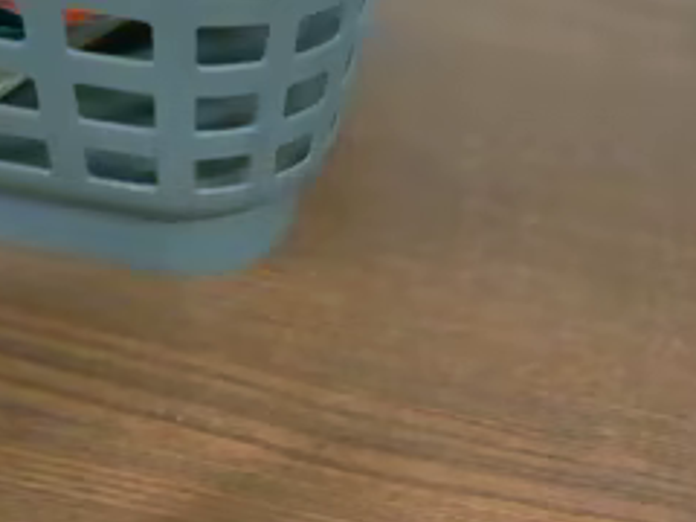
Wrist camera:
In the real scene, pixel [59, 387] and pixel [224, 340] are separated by 5 centimeters, point to point.
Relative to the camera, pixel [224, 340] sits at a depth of 31 centimeters.
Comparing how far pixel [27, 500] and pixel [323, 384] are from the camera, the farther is pixel [323, 384].
